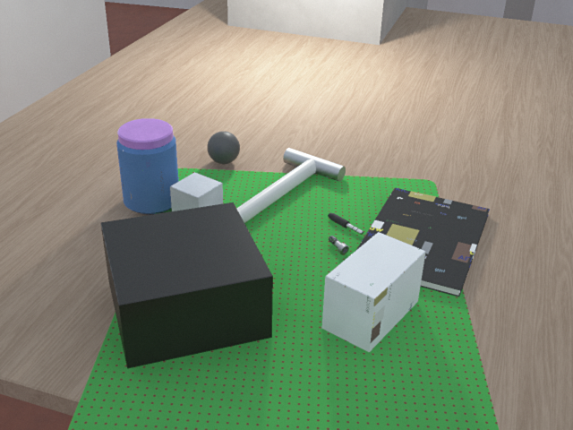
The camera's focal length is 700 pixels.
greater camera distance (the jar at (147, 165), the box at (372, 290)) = The jar.
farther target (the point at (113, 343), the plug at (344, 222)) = The plug at (344, 222).
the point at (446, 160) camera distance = 49.1 in.
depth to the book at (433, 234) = 40.3 in.
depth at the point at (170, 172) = 41.3 in.
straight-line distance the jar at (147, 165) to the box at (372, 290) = 16.1 in.
